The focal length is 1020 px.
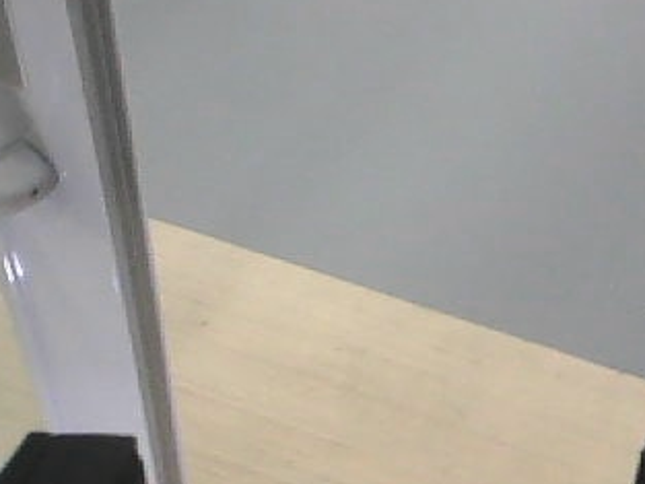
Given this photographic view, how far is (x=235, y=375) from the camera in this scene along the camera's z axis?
131.6cm

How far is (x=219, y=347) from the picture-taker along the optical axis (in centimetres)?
134.6

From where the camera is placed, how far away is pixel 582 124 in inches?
66.49

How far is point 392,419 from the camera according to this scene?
4.184 feet

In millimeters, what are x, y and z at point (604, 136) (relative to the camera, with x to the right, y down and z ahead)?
(469, -175, 1670)

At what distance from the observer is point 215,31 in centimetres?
183.2

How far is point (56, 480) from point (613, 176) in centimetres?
158.0

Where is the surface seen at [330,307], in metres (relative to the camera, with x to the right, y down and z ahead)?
(0.013, 0.089, 1.397)

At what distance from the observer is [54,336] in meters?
0.595

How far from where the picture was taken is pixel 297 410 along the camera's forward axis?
4.198 feet

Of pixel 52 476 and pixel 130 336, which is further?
pixel 130 336

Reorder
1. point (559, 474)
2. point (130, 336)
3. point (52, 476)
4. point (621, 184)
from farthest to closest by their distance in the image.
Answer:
point (621, 184), point (559, 474), point (130, 336), point (52, 476)

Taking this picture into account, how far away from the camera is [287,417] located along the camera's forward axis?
1.275 m

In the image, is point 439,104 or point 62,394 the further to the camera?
point 439,104

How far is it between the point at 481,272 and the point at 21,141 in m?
1.051

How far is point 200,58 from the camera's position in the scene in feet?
5.825

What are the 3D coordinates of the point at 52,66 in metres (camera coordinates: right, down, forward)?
(-0.109, -0.072, 0.429)

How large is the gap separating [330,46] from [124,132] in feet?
4.527

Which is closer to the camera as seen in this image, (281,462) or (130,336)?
(130,336)

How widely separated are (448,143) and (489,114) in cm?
10.7

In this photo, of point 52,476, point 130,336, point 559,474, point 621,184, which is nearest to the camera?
point 52,476

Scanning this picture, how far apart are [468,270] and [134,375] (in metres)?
0.935

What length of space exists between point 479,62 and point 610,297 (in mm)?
554
